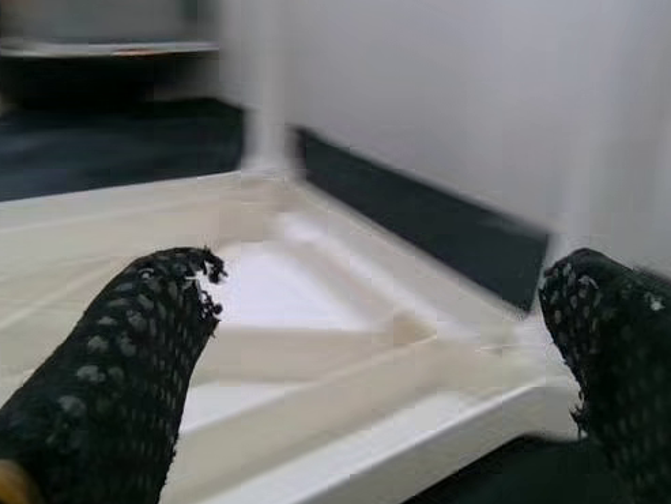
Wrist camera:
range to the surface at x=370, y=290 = 355 millimeters.
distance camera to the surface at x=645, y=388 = 73 millimeters.
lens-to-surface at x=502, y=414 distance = 237 millimeters.
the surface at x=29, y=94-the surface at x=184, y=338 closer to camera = The surface at x=184, y=338.
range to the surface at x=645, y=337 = 74 millimeters.
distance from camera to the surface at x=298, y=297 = 363 millimeters.
